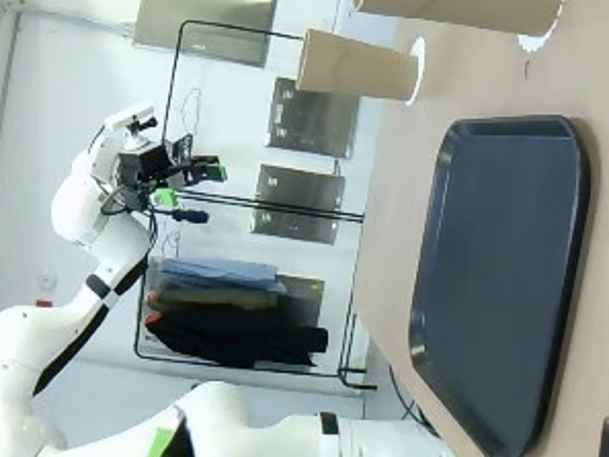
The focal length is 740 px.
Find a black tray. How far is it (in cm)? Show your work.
Location: (509, 201)
Opposite edges: (468, 434), (524, 117)
Span in pixels = sqrt((524 - 468)**2 + (434 - 117)**2) = 322 px
True span ~ 26.3 cm
Depth = focal length * true span / span in pixels = 740 * 26.3 / 322 = 60.4 cm
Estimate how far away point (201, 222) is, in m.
4.194
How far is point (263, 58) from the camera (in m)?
4.283
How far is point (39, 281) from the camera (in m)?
4.186
